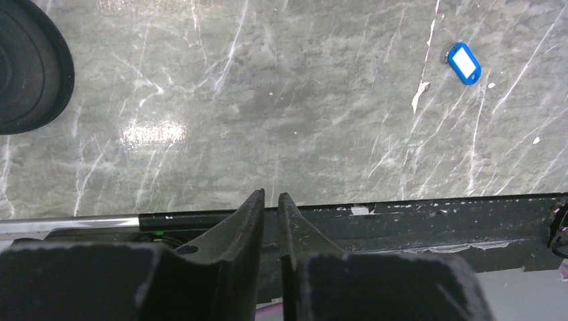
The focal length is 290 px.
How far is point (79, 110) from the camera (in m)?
0.237
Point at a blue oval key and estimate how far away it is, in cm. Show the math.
Location: (464, 63)
Edges: (454, 70), (474, 57)
Span in the image = √((474 − 454)² + (70 − 57)²) = 24 px
Real span ≈ 2.3 cm
Depth = focal length × real span / span in the image = 290 × 2.3 / 24 = 27.8 cm
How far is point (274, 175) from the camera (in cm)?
29.3
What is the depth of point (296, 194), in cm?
30.6
